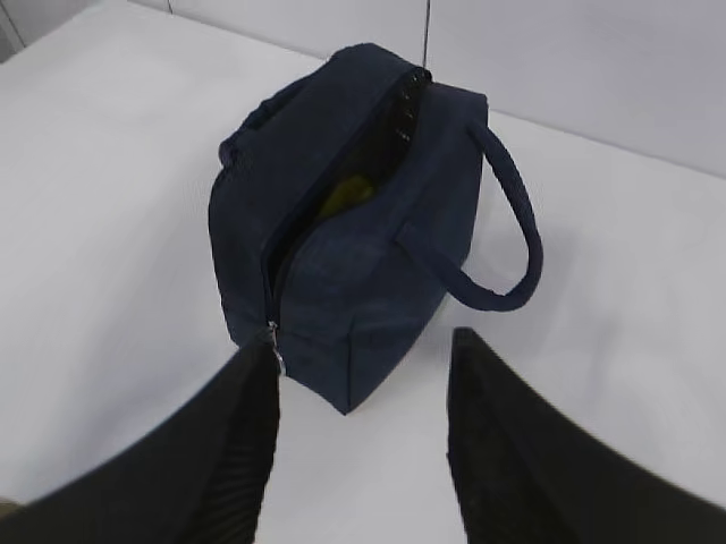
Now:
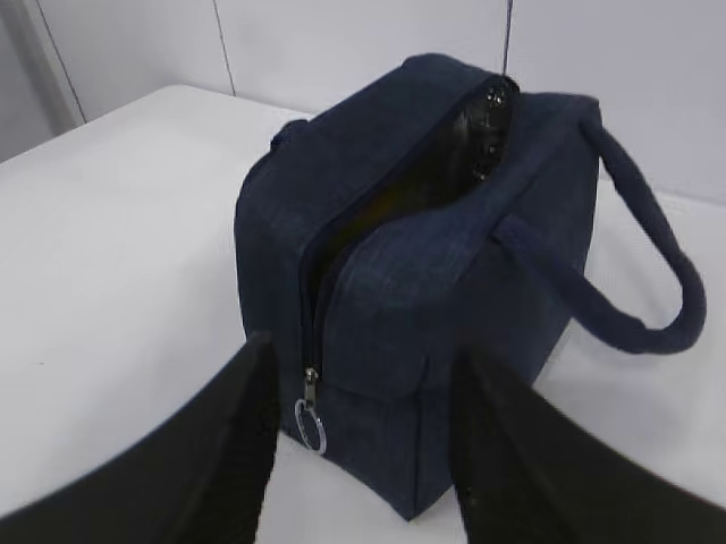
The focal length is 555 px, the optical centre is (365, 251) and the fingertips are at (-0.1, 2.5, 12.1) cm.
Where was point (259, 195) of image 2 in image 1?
[227, 202]
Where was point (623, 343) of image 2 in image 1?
[479, 306]
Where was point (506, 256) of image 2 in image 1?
[404, 253]
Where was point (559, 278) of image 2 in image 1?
[440, 269]
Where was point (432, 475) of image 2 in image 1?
[360, 386]
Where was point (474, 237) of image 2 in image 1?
[382, 241]
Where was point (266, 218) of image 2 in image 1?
[233, 221]
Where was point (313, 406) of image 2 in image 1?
[275, 346]
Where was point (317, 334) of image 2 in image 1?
[276, 302]
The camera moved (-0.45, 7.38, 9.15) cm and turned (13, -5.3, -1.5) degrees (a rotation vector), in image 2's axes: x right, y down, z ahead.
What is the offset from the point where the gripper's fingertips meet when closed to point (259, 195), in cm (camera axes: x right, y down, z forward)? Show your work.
Match in image 1: (227, 202)
Lens distortion: small
Corrected for the turn = (227, 202) rotated by (-13, 5.3, 1.5) degrees = (280, 325)
Parallax in y = 325 - 195 = 130 px
Pixels from centre = 325 - 251 = 74 px
Depth = (focal length * move down - pixels from centre * move ahead) / parallax = (555 * 7.38 - 74 * 9.15) / 130 = (4095.9 - 677.1) / 130 = 3418.8 / 130 = 26.3 cm
Right of the camera = (x - centre x) * depth / focal length = (259 - 365) * 26.3 / 555 = -5.0 cm
Down from the camera = (y - centre y) * depth / focal length = (195 - 251) * 26.3 / 555 = -2.7 cm
From the fingertips = (right, down, depth) - fingertips = (-5.0, -2.7, 26.3) - (-0.1, 2.5, 12.1) = (-4.9, -5.2, 14.2) cm
Between the fingers? no
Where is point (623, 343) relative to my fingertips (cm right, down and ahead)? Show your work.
Match in image 1: (479, 306)
Lens distortion: small
Corrected for the turn = (479, 306) rotated by (-13, 5.3, 1.5) degrees = (538, 446)
Parallax in y = 446 - 343 = 103 px
Pixels from centre = 446 - 251 = 195 px
Depth = (focal length * move down - pixels from centre * move ahead) / parallax = (555 * 7.38 - 195 * 9.15) / 103 = (4095.9 - 1784.25) / 103 = 2311.65 / 103 = 22.4 cm
Right of the camera = (x - centre x) * depth / focal length = (623 - 365) * 22.4 / 555 = 10.4 cm
Down from the camera = (y - centre y) * depth / focal length = (343 - 251) * 22.4 / 555 = 3.7 cm
From the fingertips = (right, down, depth) - fingertips = (10.4, 3.7, 22.4) - (-0.1, 2.5, 12.1) = (10.5, 1.2, 10.3) cm
Between the fingers? no
